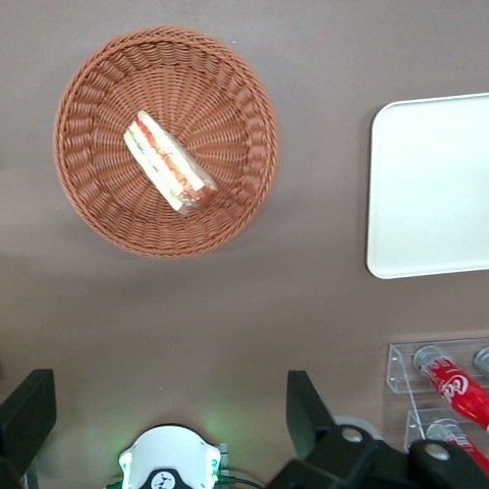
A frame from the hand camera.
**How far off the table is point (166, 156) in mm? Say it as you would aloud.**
ninety millimetres

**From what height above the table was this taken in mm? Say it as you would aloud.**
five hundred eighty millimetres

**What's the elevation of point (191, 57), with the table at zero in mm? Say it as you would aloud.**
thirty-three millimetres

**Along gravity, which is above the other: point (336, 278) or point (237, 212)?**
point (237, 212)

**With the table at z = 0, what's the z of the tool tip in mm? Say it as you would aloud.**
four hundred forty-three millimetres

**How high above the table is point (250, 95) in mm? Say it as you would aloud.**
forty-nine millimetres

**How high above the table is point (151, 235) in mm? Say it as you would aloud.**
thirty millimetres

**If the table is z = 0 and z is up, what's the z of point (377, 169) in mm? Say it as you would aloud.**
zero millimetres

